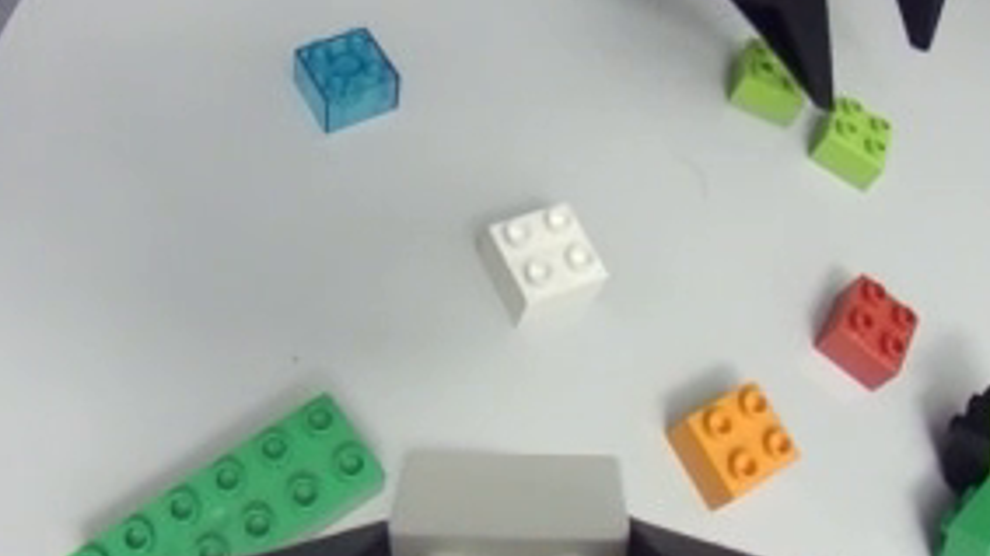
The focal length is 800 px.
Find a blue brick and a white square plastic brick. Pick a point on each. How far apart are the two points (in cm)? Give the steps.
Blue brick: pixel (344, 71), depth ≈ 28.3 cm
White square plastic brick: pixel (543, 267), depth ≈ 26.3 cm
Gap across the image ≈ 10.6 cm
Depth gap = 28.3 - 26.3 = 2.0 cm
Straight-line distance = sqrt(gap across the image^2 + depth gap^2) = sqrt(10.6^2 + 2.0^2) = 10.8 cm
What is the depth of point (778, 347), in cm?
29.4
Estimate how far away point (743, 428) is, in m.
0.254
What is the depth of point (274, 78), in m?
0.300
